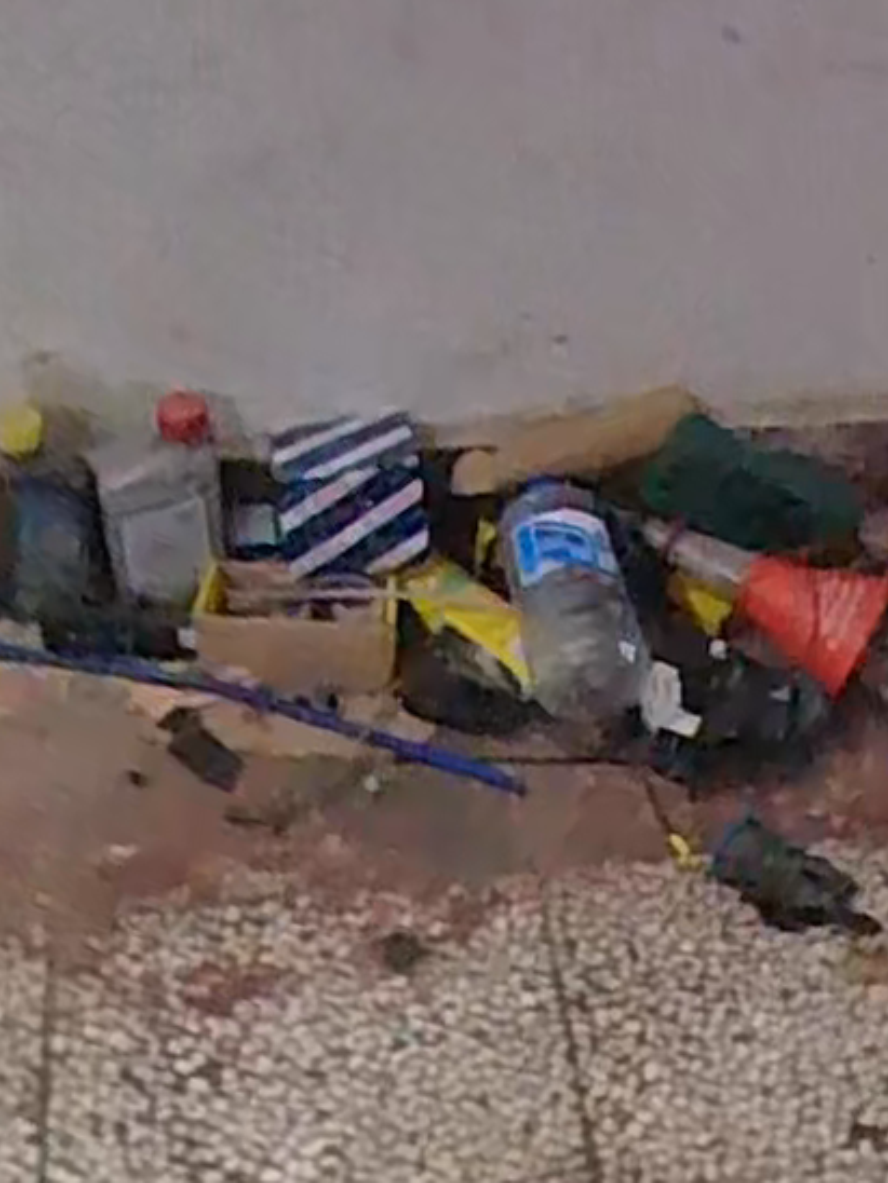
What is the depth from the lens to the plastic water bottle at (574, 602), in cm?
132.9
